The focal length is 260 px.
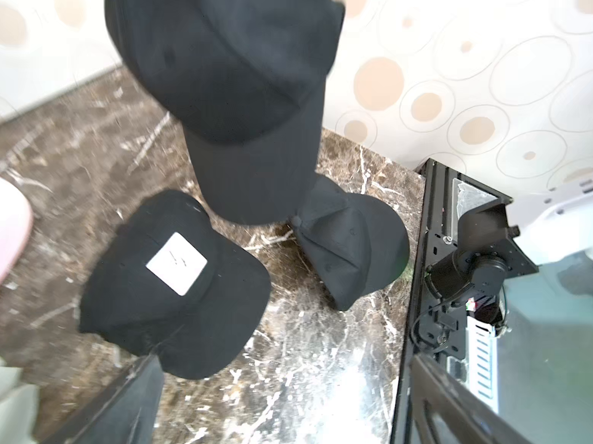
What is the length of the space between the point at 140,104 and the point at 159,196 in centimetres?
29.9

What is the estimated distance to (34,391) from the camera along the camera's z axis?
0.197 m

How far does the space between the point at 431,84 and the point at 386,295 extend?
0.413m

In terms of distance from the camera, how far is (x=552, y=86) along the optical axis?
47.0 cm

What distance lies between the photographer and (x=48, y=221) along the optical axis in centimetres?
33.0

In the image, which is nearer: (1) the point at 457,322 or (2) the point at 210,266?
(2) the point at 210,266

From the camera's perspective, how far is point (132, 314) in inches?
9.82

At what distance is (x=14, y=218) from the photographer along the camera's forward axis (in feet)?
1.001

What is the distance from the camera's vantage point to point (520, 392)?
14.27 inches

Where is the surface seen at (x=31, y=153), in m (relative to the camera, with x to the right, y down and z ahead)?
(-0.417, -0.101, 0.379)

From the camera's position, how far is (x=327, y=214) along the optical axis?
0.347 meters

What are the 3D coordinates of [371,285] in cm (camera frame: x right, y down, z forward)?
(11.1, 9.0, 39.2)

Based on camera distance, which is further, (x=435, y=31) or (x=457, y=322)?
(x=435, y=31)

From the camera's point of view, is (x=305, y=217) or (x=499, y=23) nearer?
(x=305, y=217)

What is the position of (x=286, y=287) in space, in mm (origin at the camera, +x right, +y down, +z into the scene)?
(-16, 87, 365)

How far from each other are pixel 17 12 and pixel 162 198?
420 mm

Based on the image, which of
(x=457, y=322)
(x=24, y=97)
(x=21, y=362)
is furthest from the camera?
(x=24, y=97)

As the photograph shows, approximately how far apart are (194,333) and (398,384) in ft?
0.857

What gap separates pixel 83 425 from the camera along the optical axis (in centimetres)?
6.0

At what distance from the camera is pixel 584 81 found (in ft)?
1.488

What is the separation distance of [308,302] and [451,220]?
344 mm

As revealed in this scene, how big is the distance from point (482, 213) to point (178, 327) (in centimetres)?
38.8

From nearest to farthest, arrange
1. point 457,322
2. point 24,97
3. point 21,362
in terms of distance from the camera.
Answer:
point 21,362
point 457,322
point 24,97
